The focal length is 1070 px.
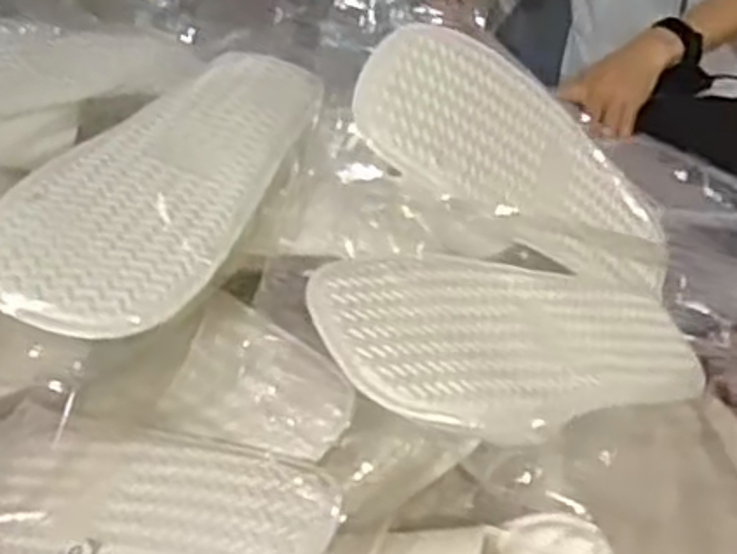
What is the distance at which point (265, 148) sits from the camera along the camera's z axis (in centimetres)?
57.2

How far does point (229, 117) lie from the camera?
0.586m

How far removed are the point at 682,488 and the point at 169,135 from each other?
1.178 feet

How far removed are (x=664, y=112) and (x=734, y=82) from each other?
28.8 centimetres

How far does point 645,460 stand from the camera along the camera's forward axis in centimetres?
62.4

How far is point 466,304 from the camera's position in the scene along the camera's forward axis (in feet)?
1.693

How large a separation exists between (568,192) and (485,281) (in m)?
0.102

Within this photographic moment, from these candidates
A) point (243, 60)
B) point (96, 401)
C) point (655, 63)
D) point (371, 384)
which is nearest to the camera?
point (371, 384)

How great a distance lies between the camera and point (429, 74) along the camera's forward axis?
0.547 m

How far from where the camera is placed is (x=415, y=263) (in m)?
0.524

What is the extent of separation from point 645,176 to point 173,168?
1.627 ft

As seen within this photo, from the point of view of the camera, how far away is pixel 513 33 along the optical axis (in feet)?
4.870

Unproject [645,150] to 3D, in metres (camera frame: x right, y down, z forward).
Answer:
(0.245, -0.112, 0.943)

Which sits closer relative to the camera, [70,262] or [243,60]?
[70,262]

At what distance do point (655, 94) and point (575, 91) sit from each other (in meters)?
0.089

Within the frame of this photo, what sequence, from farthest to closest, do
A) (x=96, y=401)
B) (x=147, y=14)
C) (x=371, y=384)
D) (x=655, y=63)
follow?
(x=655, y=63), (x=147, y=14), (x=96, y=401), (x=371, y=384)

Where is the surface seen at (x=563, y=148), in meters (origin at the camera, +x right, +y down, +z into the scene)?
(0.108, -0.071, 0.592)

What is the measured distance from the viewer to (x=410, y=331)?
0.491 metres

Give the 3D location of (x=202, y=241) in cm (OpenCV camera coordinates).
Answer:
(-8.1, -1.7, 52.0)

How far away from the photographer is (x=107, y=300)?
48.3 centimetres

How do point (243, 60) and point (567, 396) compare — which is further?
point (243, 60)

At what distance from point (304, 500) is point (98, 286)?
0.136m

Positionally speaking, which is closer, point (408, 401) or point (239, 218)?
point (408, 401)
